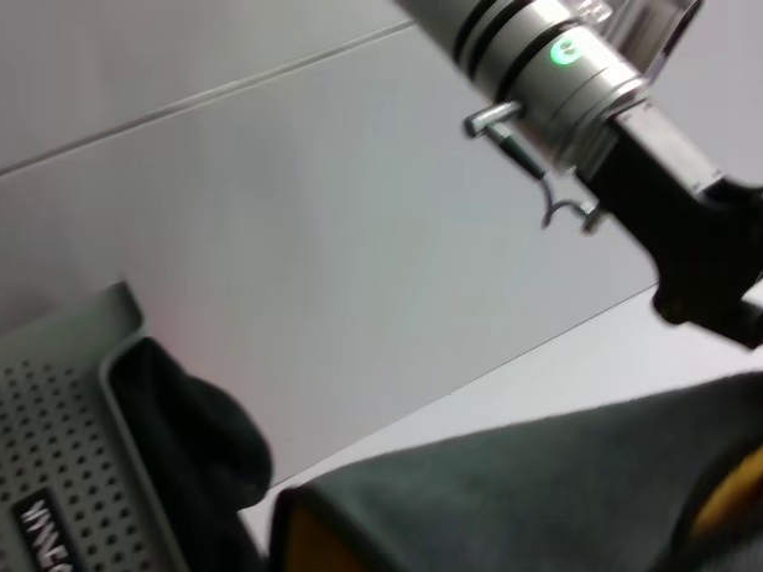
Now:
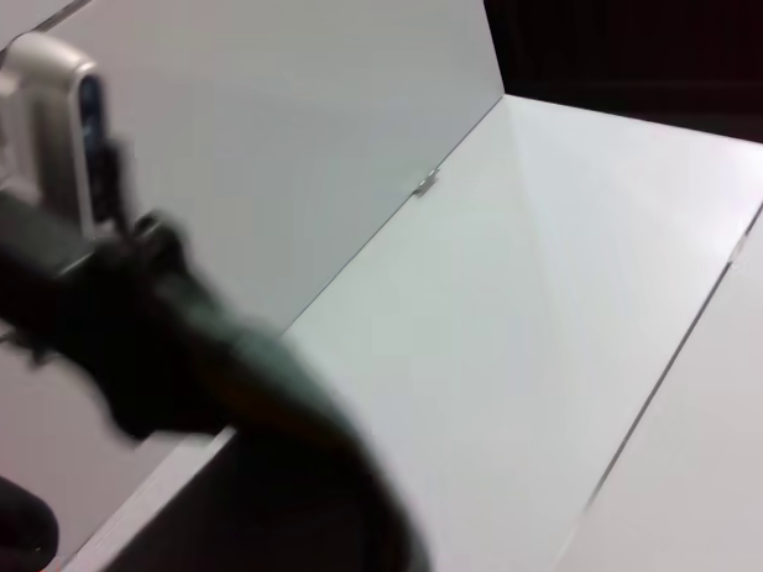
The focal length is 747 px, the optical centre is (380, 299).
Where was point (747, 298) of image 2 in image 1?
out of view
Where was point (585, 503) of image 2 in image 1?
out of view
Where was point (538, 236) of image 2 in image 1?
out of view
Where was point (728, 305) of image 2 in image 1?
out of view
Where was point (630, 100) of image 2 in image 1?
out of view
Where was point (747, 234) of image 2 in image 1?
out of view
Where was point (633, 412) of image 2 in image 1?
out of view
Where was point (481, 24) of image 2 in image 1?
out of view
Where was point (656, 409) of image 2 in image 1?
out of view
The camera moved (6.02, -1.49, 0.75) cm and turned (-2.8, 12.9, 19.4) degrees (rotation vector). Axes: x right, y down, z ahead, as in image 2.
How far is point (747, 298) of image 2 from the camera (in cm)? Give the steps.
In image 1: out of view, so can't triangulate
Estimated depth: about 74.1 cm
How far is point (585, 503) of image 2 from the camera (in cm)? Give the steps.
In image 1: out of view, so can't triangulate
Estimated depth: about 64.3 cm
